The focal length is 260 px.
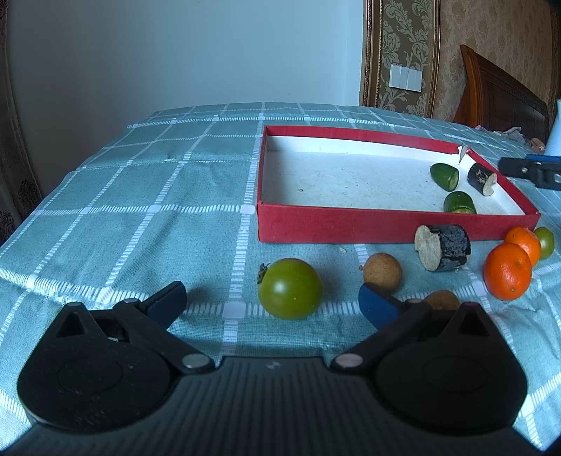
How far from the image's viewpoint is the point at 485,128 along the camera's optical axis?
3.008ft

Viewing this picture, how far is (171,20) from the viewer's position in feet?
1.888

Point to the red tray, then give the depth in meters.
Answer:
[350, 229], 0.178 meters

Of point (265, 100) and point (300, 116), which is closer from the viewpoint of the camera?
point (300, 116)

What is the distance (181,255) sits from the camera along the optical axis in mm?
183

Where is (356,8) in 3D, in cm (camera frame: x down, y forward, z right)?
(-72.5, 63.7, 28.3)

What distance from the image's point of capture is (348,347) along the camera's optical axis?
12.5 cm

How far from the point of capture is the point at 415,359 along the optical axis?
55 mm

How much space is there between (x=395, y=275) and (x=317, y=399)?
117mm

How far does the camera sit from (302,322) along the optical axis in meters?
0.138

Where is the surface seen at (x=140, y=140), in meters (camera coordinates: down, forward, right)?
(-0.146, 0.412, -0.237)

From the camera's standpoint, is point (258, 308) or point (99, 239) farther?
point (99, 239)

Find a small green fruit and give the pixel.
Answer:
(545, 242)

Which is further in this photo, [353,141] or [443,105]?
[443,105]

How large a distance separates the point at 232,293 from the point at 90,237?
14.7 centimetres

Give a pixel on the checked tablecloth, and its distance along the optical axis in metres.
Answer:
(140, 196), 0.249 metres

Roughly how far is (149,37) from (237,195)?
719 mm

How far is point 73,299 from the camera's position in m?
0.139

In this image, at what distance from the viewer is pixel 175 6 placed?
550 millimetres

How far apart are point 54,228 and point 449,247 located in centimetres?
35.5
